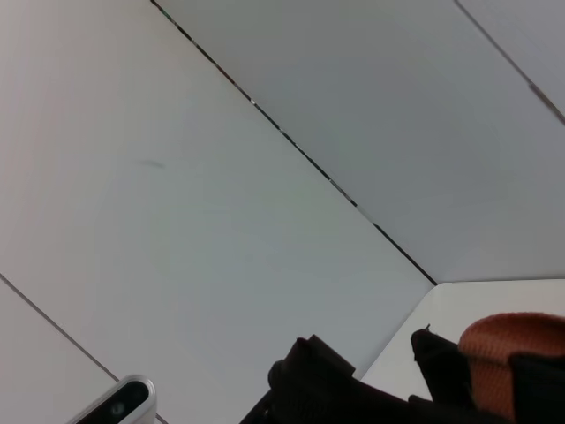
Does the camera see the point at x=384, y=358 at a greater distance than the point at x=4, y=349?
yep
How far back from the lens is the point at x=177, y=321 (cm)?
71.9 centimeters
What's the range from the camera to the point at x=111, y=159 (cm)?
71.3 centimeters
Where along the depth axis is the point at x=415, y=237, counting from the camera (cm)?
74.3 centimeters
How far does the camera sit from the point at x=45, y=255 (cm)?
68.5 centimeters
Give the depth of the point at x=67, y=165 relative to the camera. In cm, please.
69.9 centimeters
